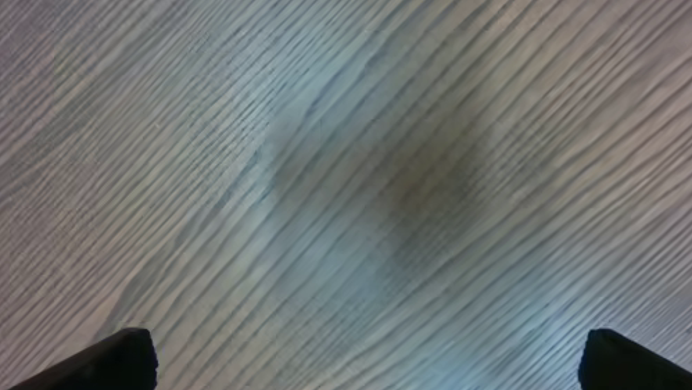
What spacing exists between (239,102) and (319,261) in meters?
0.10

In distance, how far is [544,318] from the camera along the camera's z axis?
266 millimetres

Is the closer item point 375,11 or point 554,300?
point 375,11

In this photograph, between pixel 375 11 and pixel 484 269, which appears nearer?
pixel 375 11

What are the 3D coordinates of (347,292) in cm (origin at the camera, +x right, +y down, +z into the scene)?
(0.1, 5.8, 26.9)

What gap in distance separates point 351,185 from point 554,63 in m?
0.13

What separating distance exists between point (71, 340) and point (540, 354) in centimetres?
28.7

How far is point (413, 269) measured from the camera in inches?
10.43

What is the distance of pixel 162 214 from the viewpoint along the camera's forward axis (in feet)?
0.87

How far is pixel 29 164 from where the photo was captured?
0.27 m

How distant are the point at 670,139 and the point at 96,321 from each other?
0.35 meters

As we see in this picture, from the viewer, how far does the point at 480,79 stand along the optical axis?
0.25m

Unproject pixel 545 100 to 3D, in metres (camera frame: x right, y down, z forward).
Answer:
(0.112, -0.053, 0.246)

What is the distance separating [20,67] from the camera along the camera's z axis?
0.843ft

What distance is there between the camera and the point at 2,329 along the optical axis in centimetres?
28.2

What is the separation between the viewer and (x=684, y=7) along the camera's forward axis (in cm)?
23.6

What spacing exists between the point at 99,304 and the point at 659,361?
28.9cm

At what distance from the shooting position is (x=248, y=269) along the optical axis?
26.9cm

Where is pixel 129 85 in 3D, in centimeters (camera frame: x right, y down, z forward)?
(-12.2, -6.2, 25.5)

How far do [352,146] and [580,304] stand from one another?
0.17 metres
